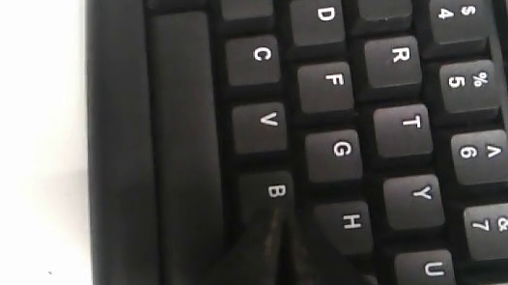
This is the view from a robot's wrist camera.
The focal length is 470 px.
Input: Figure out whether the keyboard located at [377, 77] lies left or right of the hand.
Output: right
Input: Estimate how much forward motion is left before the fingertips draw even with the keyboard. No need to be exact.
Output: 1 in
